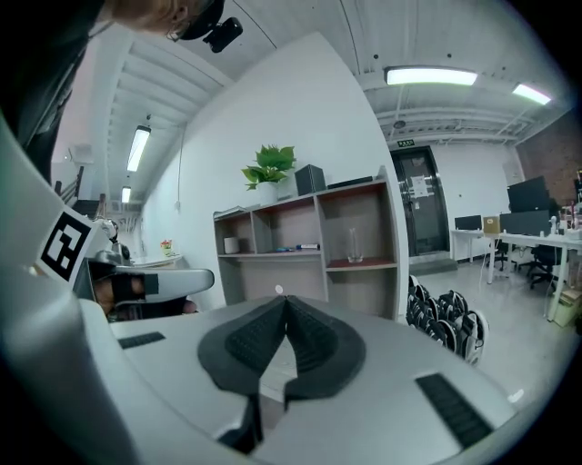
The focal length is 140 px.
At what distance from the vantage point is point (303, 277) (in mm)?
654

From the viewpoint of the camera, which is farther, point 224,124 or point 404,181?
point 404,181

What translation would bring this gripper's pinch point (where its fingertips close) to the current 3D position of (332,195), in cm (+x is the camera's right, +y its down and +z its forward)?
(16.9, -18.4, 39.8)

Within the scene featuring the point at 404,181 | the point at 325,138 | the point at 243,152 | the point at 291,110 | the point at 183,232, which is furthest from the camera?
the point at 404,181

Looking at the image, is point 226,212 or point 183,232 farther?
point 183,232

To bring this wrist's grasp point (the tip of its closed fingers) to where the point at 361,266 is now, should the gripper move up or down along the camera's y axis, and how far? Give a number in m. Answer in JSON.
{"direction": "down", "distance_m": 0.071}

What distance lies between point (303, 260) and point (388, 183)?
0.47m

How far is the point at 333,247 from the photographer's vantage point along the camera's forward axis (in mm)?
585

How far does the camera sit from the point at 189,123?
136.0 centimetres

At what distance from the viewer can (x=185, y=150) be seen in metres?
1.32

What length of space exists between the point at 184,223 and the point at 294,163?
4.465 feet

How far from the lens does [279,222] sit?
2.326 ft

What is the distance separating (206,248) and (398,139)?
134.88 inches

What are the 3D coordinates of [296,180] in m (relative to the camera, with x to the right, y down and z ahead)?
(0.028, -0.204, 0.545)

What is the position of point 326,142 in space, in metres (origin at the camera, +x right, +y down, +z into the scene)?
(0.174, -0.415, 0.571)

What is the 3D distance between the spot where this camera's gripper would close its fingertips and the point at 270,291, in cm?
72.0

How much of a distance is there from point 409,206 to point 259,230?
295.5cm

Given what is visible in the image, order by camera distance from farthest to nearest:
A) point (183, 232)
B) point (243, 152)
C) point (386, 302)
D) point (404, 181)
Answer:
point (404, 181) > point (183, 232) > point (243, 152) > point (386, 302)

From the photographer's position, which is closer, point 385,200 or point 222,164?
point 385,200

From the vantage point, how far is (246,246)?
819mm

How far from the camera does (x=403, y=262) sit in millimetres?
444

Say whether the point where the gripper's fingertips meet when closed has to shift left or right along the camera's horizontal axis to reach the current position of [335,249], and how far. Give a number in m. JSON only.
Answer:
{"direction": "right", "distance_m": 0.205}

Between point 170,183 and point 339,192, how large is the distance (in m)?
2.25

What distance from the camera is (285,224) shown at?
69.2 cm

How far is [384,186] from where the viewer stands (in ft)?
1.30

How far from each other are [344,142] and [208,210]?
41.81 inches

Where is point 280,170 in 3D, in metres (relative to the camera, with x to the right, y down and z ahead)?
(-0.042, -0.261, 0.570)
